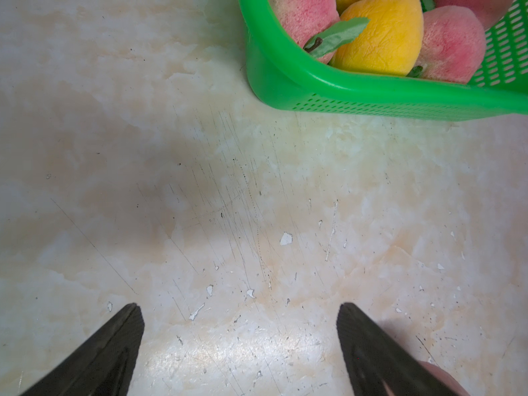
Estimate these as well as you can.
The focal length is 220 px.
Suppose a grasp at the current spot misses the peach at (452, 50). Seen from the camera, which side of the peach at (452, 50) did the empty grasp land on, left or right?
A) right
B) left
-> B) left
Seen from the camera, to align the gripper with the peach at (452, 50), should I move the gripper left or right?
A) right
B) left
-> A) right
